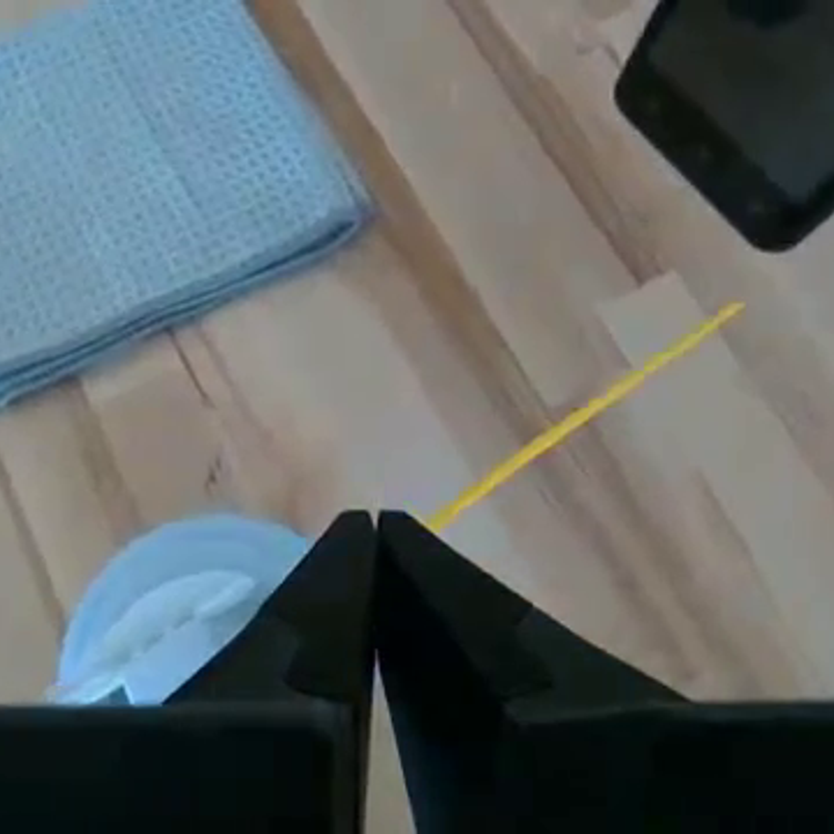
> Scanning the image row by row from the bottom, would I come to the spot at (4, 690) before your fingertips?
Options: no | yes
yes
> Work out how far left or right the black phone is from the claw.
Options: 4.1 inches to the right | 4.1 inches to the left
4.1 inches to the right
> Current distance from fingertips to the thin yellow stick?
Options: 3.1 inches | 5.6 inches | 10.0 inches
10.0 inches
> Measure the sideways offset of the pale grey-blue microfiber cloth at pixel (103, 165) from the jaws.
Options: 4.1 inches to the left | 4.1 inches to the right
4.1 inches to the left
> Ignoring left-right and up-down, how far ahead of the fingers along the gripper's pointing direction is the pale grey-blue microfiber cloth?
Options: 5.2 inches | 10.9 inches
10.9 inches
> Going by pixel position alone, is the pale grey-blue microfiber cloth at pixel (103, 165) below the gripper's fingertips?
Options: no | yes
no
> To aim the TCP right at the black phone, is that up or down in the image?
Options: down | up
up
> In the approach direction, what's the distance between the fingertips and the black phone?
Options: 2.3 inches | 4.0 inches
4.0 inches
